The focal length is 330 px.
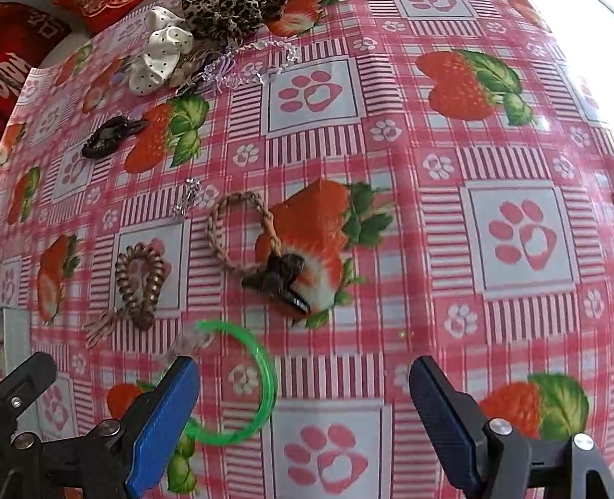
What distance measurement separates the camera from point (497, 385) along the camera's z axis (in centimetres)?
14.6

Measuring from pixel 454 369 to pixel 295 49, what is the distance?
26.8cm

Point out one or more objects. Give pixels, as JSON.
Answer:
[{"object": "green bangle", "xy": [254, 392]}]

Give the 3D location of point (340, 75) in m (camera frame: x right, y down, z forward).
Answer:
(0.026, -0.134, 0.223)

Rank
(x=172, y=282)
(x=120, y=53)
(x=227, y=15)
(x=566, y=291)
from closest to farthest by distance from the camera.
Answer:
(x=566, y=291)
(x=172, y=282)
(x=227, y=15)
(x=120, y=53)

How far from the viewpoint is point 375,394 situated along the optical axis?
0.161 metres

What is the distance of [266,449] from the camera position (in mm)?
165

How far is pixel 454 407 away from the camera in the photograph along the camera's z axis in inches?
3.00

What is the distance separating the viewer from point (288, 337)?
0.181m

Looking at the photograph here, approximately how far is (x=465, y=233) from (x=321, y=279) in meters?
0.089

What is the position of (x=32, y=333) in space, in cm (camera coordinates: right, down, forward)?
(-28.5, 7.9, 23.8)

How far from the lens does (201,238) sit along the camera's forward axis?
0.212 meters

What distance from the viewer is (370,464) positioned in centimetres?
15.0

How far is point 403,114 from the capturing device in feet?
0.662

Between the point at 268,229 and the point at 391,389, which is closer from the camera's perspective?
the point at 391,389

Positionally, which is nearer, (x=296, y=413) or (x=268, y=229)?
(x=296, y=413)

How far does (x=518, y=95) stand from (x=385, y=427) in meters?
0.249

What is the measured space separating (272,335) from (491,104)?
0.220 m
